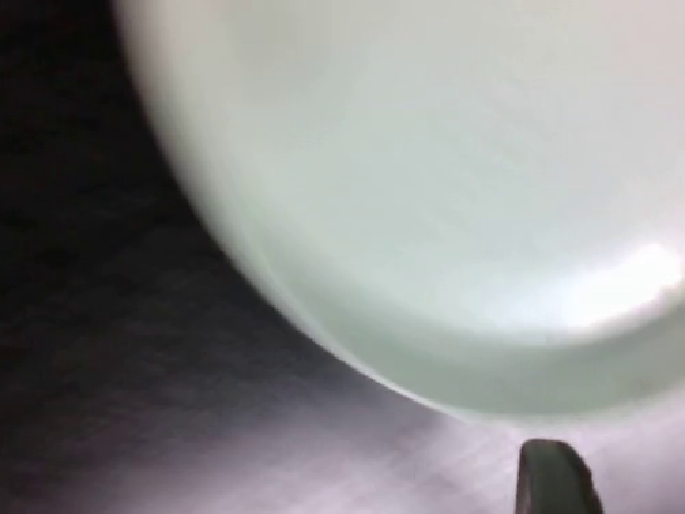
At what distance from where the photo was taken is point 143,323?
215mm

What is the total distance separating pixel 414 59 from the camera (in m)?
0.219

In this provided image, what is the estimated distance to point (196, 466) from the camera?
22.5 centimetres

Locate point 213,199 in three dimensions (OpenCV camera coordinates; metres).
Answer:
(-0.032, -0.014, 0.207)

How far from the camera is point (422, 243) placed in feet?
0.744

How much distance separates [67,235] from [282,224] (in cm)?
5.2

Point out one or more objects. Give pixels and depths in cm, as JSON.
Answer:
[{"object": "plate", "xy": [481, 162], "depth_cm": 22.6}]

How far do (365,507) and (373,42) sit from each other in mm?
131

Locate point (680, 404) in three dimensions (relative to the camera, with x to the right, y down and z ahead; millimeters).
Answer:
(106, 46, 255)

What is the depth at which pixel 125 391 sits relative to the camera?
218 mm

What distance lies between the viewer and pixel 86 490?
0.721 ft

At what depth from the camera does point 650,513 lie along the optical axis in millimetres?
261

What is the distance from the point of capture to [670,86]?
234mm

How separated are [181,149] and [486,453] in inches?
4.90

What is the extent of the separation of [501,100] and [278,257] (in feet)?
0.245
